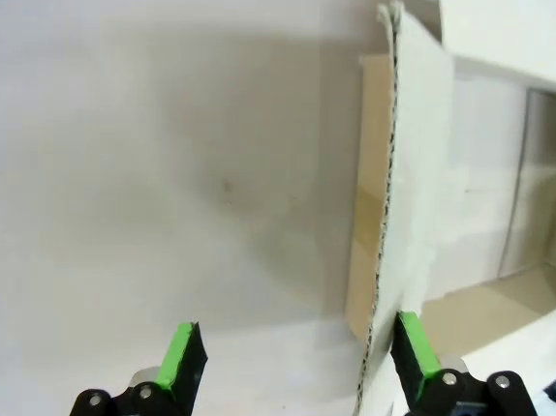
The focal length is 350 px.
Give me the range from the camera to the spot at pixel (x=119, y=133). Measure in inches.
Close to 9.0 inches.

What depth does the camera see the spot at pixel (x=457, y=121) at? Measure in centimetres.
29.8 centimetres, roughly.

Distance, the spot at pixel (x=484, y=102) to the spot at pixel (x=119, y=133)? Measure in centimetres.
Straight line: 33.3 centimetres.

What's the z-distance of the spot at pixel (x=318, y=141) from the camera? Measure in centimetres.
27.0 centimetres or so.

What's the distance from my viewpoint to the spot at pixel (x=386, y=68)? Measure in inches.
About 9.2 inches from the camera.

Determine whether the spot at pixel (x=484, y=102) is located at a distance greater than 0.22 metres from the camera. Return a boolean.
True

